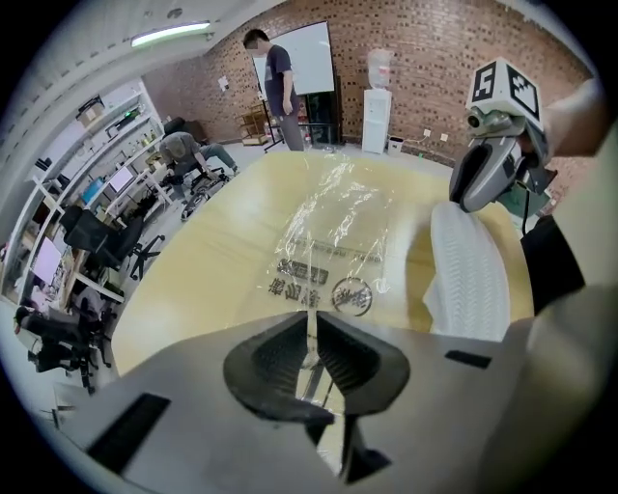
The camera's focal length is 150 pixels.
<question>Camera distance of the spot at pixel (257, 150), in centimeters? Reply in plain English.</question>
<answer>From where the picture was taken, the spot at pixel (257, 150) is about 243.1 centimeters away.</answer>
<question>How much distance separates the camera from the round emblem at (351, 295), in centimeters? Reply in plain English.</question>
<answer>From where the picture was taken, the round emblem at (351, 295) is about 13.7 centimeters away.</answer>
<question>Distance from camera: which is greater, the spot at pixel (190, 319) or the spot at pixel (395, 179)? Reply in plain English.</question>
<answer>When the spot at pixel (190, 319) and the spot at pixel (395, 179) are compared by camera distance, the farther is the spot at pixel (395, 179).</answer>
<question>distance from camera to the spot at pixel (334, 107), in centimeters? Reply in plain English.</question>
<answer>The spot at pixel (334, 107) has a depth from the camera of 148.7 centimeters.</answer>
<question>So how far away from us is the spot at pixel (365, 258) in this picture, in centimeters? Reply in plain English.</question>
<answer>The z-distance from the camera to the spot at pixel (365, 258) is 15.3 centimeters.</answer>
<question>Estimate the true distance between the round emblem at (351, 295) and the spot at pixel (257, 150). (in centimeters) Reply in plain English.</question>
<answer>A string stretched from the round emblem at (351, 295) to the spot at pixel (257, 150) would measure 309.7 centimeters.</answer>
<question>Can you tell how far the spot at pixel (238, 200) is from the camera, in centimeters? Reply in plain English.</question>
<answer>The distance from the camera to the spot at pixel (238, 200) is 24.6 centimeters.</answer>
